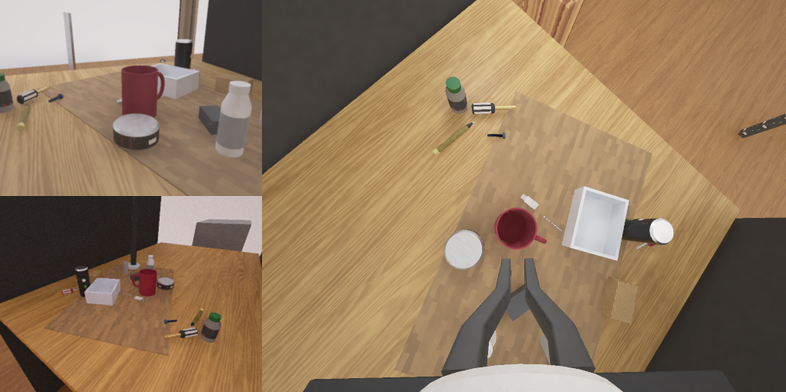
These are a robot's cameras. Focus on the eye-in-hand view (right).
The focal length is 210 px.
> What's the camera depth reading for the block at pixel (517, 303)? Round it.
Approx. 46 cm
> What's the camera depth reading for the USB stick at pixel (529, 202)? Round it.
Approx. 51 cm
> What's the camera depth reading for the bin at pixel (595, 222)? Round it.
Approx. 54 cm
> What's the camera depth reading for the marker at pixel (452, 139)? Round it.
Approx. 50 cm
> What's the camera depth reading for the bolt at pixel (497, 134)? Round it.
Approx. 52 cm
